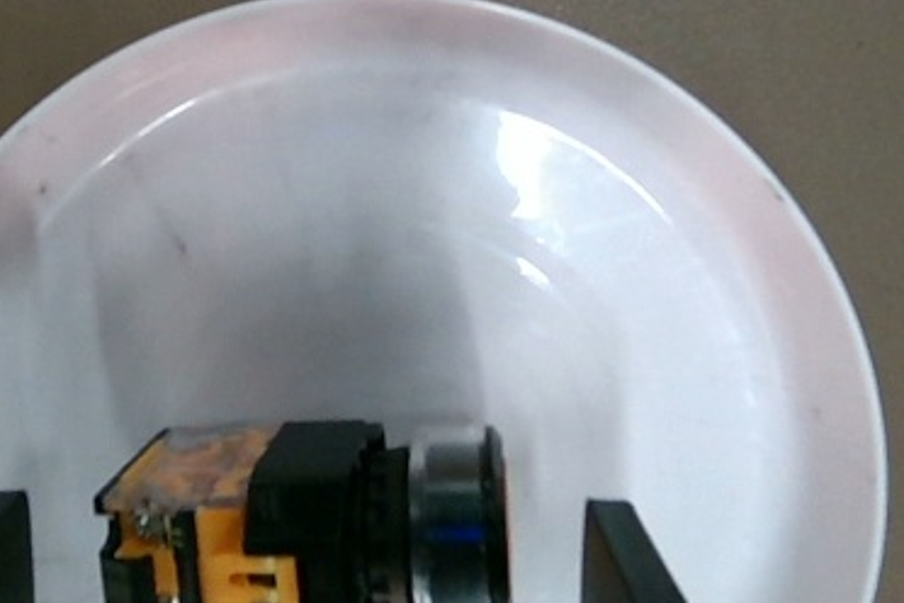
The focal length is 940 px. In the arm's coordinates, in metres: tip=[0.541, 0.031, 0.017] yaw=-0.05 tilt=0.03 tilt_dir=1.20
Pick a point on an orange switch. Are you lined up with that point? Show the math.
Orange switch: at (297, 540)
Where the gripper would land: (315, 521)
Offset right in the image ≈ -0.002 m
Offset up in the image ≈ 0.004 m
Image right, in the arm's axes = (cos(yaw), sin(yaw)) = (cos(-0.05), sin(-0.05)) = (0.999, -0.050)
Image up, in the arm's axes = (-sin(yaw), cos(yaw)) = (0.050, 0.999)
Move = offset right × image right + offset up × image up = -0.002 × (0.999, -0.050) + 0.004 × (0.050, 0.999) = (-0.002, 0.004) m
Goal = tip + move = (0.541, 0.031) + (-0.002, 0.004) = (0.539, 0.035) m
Distance to move = √((-0.002)² + 0.004²) = 0.004 m
Lined up (within 0.02 m)? 0.004 < 0.02, so yes
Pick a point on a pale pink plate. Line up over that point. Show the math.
Pale pink plate: at (373, 200)
Where the gripper would land: (315, 521)
Offset right in the image ≈ 0.011 m
Offset up in the image ≈ 0.054 m
Image right, in the arm's axes = (cos(yaw), sin(yaw)) = (cos(-0.05), sin(-0.05)) = (0.999, -0.050)
Image up, in the arm's axes = (-sin(yaw), cos(yaw)) = (0.050, 0.999)
Move = offset right × image right + offset up × image up = 0.011 × (0.999, -0.050) + 0.054 × (0.050, 0.999) = (0.014, 0.053) m
Goal = tip + move = (0.541, 0.031) + (0.014, 0.053) = (0.555, 0.084) m
Distance to move = √(0.014² + 0.053²) = 0.055 m
Lined up before moving (within 0.02 m)? 0.055 ≥ 0.02, so no
